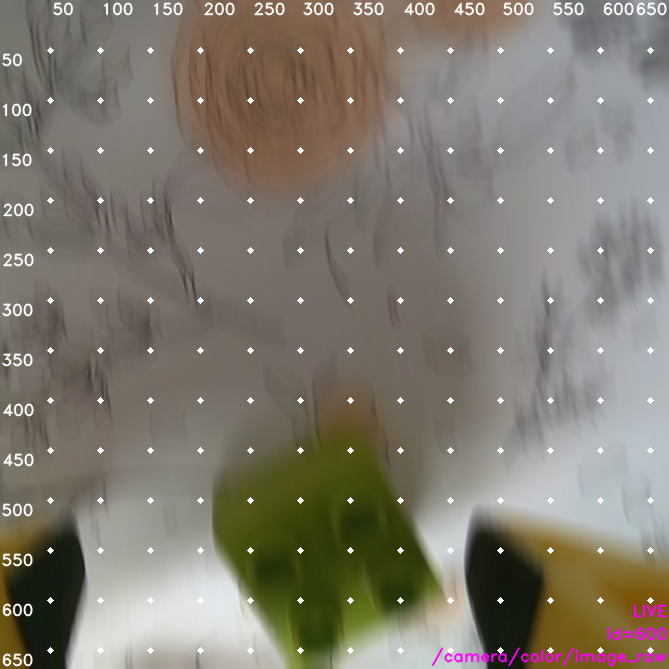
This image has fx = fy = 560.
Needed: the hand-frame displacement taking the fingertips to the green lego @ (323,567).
right: 0.3 in / down: 0.2 in / forward: 0.0 in

